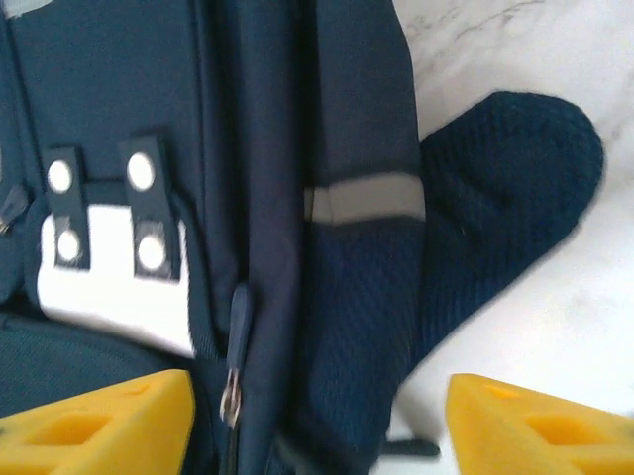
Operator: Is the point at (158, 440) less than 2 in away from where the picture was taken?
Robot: Nope.
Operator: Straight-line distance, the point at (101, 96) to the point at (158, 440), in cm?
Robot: About 14.5 cm.
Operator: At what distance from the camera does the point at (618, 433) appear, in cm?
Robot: About 6.3 cm.
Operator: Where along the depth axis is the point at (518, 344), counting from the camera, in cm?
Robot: About 14.2 cm.
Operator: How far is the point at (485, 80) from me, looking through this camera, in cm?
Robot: About 14.7 cm.
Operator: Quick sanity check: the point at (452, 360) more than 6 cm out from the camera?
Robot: Yep.
